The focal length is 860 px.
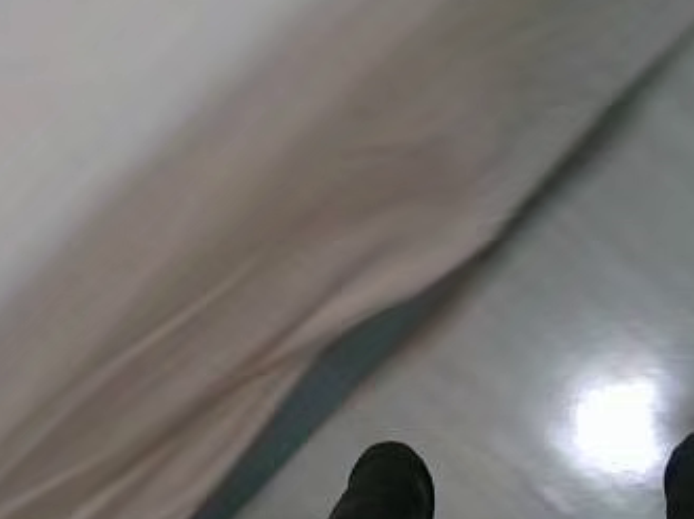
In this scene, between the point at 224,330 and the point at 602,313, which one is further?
the point at 602,313

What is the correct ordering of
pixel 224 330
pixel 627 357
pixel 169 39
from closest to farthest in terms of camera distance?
1. pixel 169 39
2. pixel 224 330
3. pixel 627 357

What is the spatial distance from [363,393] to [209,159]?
0.43 meters

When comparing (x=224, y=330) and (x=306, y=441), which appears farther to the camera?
(x=306, y=441)

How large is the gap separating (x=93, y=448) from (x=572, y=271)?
43.4cm

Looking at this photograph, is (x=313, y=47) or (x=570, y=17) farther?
(x=570, y=17)

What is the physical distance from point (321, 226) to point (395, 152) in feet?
0.12

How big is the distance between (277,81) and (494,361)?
43.6 centimetres

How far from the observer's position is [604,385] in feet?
2.06

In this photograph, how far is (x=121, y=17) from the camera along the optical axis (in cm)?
24.1

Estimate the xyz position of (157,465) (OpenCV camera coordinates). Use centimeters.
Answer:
(-7.7, 8.5, 35.9)

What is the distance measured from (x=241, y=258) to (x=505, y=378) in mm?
388

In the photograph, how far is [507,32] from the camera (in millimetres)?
303

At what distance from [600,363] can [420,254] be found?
0.30m

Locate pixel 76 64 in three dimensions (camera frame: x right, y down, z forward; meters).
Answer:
(-0.069, -0.050, 0.240)

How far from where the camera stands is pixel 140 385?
309 mm

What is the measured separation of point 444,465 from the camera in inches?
25.15

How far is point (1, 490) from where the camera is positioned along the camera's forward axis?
291 millimetres

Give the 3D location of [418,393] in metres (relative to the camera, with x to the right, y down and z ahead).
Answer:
(0.055, 0.103, 0.649)

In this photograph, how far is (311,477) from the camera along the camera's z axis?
25.99 inches

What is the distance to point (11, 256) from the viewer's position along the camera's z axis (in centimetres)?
24.6

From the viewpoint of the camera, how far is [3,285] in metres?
0.25

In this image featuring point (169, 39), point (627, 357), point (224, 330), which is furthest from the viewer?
point (627, 357)
